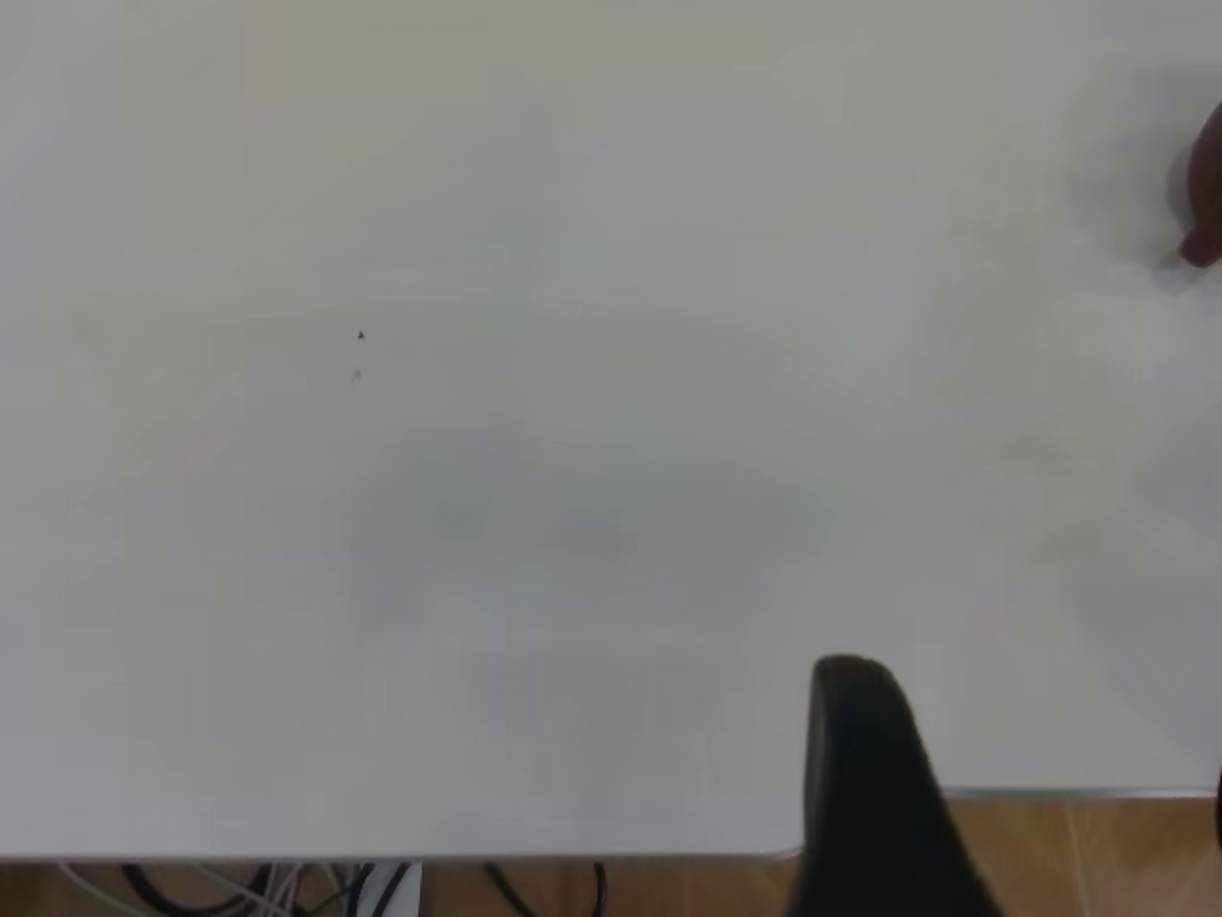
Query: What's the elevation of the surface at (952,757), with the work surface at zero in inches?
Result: roughly 0 inches
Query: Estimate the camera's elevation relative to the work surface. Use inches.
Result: roughly 19 inches
